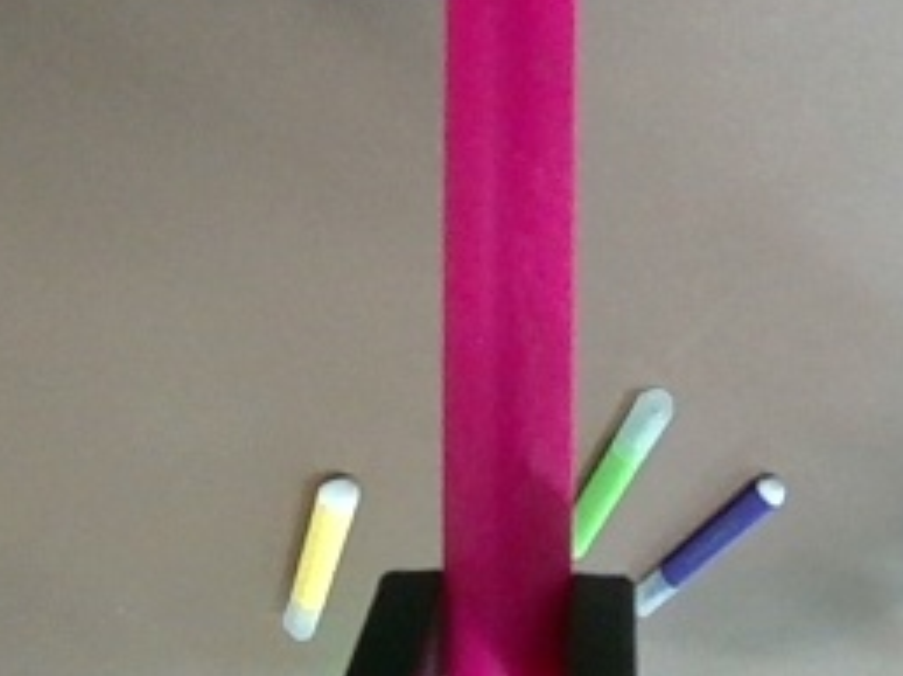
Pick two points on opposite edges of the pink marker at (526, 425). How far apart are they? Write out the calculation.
True size ≈ 1.4 cm
Opposite edges: (447, 425), (573, 426)
Size in the image = √((573 − 447)² + (426 − 425)²) = 126 px
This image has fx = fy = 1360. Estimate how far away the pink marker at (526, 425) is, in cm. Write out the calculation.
Depth = focal length × true size / size in the image = 1360 × 1.4 / 126 = 15.1 cm
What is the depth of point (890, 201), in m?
0.491
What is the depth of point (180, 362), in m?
0.423
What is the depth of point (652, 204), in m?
0.441
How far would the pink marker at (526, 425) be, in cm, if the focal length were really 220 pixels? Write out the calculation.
Depth = focal length × true size / size in the image = 220 × 1.4 / 126 = 2.4 cm
